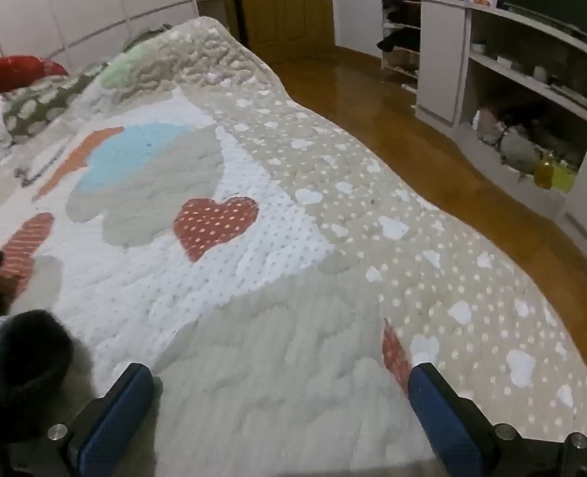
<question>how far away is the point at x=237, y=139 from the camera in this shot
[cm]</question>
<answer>21.1 cm or so.</answer>
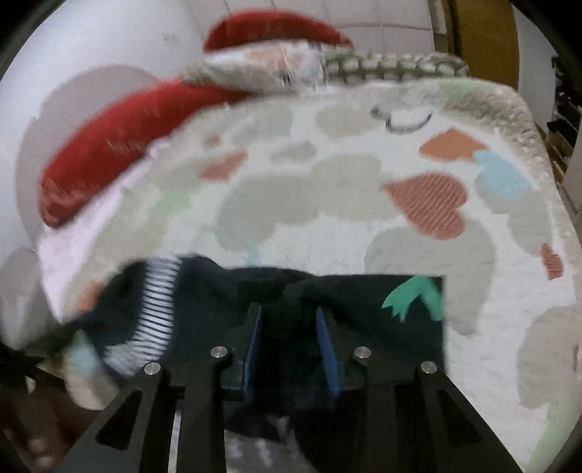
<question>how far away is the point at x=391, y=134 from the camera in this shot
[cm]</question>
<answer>27.2 cm or so.</answer>
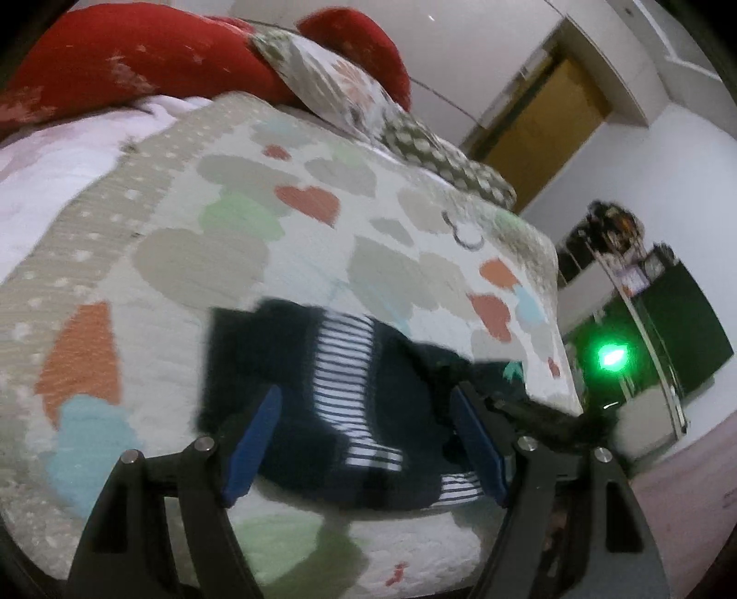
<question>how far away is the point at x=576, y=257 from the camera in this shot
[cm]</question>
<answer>175.0 cm or so.</answer>
